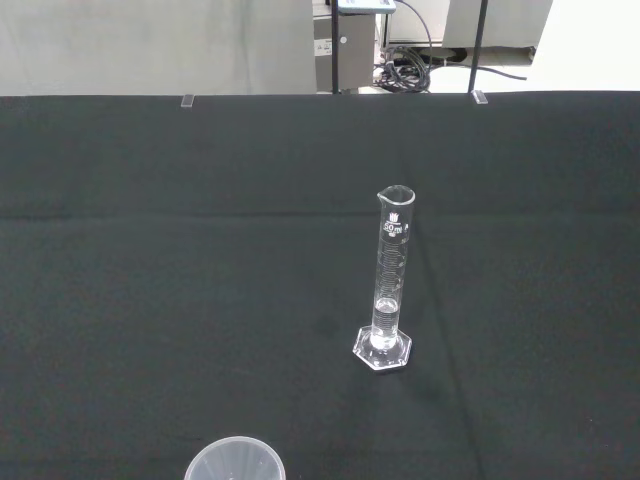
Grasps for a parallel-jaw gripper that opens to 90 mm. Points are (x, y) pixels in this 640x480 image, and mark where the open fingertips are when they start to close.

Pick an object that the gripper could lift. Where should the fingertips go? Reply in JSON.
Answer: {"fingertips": [[377, 200], [409, 246]]}

